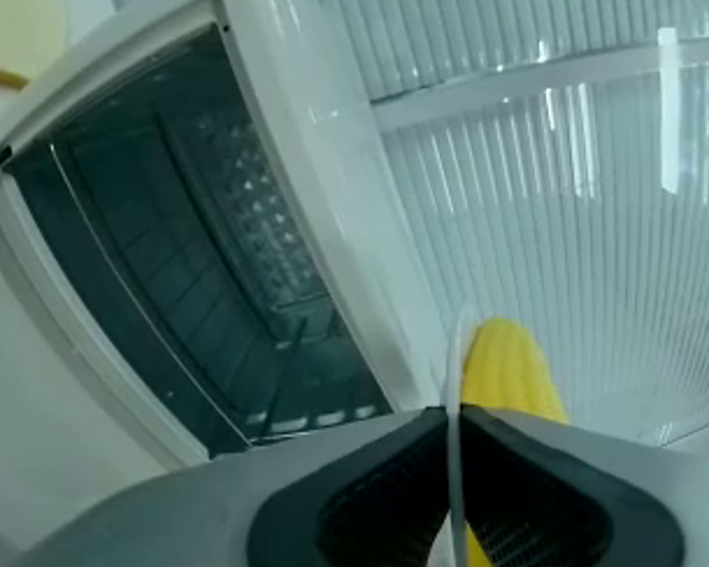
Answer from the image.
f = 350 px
Of the two, the point at <301, 33> and the point at <277, 5>, the one nearest the camera is the point at <277, 5>.
Comparing the point at <707, 263> and the point at <266, 42>, the smaller distance from the camera belongs to the point at <266, 42>.
Depth comparison of the point at <273, 145> and the point at <454, 263>: the farther is the point at <454, 263>.
Measured from the camera, the point at <466, 228> is 0.482 metres away.
